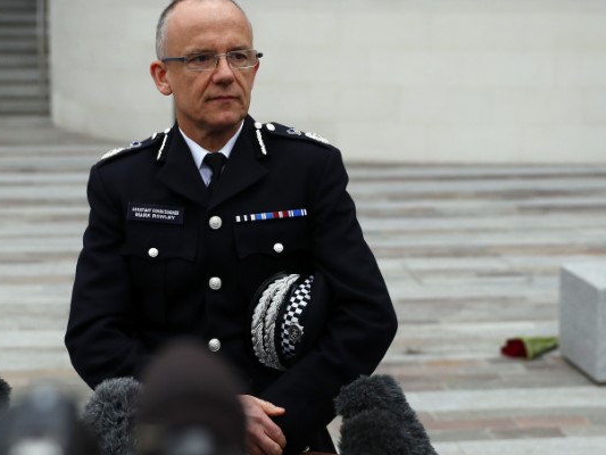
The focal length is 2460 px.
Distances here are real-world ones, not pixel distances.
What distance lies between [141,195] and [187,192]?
0.12 metres

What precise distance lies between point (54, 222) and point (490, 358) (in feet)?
26.7

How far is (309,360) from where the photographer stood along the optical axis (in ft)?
17.0

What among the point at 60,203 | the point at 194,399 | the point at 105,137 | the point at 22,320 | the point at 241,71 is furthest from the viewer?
the point at 105,137

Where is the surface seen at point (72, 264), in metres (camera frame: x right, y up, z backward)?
(-1.67, -0.27, -17.84)

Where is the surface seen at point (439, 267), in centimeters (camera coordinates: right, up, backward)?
(97, -29, -1749)

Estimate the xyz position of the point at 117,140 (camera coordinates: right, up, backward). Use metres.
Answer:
(-2.32, 1.09, -30.87)

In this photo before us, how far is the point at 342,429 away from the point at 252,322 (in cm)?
66

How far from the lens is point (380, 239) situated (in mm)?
19391

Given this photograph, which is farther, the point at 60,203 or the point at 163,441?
the point at 60,203

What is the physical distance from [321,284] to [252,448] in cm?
49

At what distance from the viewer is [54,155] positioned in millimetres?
28619

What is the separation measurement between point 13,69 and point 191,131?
34.0 m

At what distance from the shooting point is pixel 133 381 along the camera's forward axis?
4.47m

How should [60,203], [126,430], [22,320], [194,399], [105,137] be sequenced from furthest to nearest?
[105,137]
[60,203]
[22,320]
[126,430]
[194,399]

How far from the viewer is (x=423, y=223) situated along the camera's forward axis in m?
20.7

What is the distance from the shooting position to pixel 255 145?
5.55 metres

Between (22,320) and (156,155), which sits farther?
(22,320)

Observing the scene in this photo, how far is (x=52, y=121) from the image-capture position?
3531cm

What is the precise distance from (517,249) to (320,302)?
13529mm

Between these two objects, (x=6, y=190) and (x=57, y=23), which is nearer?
(x=6, y=190)

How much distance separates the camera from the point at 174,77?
5.17 m

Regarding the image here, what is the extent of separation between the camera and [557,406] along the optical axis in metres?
11.8
